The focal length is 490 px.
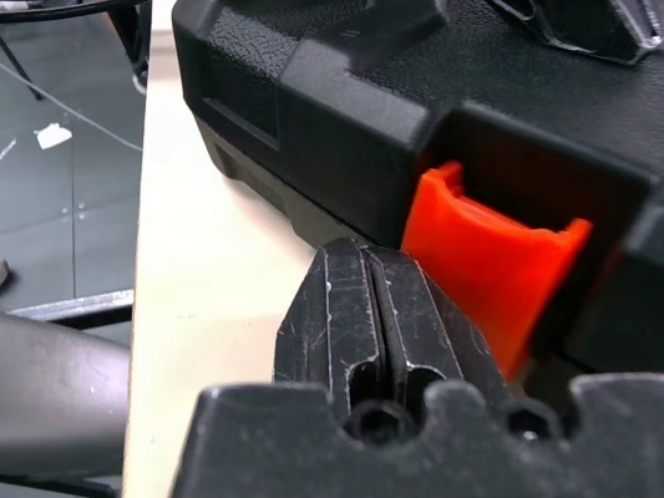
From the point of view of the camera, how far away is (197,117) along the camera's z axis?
154mm

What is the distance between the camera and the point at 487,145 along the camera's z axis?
0.311 ft

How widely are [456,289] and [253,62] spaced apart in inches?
2.86

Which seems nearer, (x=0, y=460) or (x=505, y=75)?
(x=505, y=75)

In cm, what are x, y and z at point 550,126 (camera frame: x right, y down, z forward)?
(3.9, -2.2, 8.9)

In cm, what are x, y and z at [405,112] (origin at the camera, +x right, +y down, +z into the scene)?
(1.5, -2.7, 9.8)

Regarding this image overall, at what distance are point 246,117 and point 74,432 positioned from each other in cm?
25.3

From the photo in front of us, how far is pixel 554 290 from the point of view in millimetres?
94

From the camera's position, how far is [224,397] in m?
0.050

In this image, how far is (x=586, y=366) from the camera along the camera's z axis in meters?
0.096

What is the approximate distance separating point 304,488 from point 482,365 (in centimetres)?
3.3

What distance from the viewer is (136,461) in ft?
0.373

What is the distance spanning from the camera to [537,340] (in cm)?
9.8

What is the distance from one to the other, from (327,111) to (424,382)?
0.218 feet

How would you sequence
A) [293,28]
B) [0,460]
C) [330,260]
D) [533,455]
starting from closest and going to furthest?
[533,455] → [330,260] → [293,28] → [0,460]

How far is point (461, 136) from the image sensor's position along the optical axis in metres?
0.097

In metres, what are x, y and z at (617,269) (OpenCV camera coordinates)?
(0.048, 0.003, 0.082)

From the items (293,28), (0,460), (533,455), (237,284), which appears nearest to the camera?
(533,455)

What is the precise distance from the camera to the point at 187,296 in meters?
0.145

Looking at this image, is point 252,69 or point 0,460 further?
point 0,460

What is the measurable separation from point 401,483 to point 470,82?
82 millimetres

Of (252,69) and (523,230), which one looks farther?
(252,69)

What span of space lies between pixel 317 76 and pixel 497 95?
0.039 meters
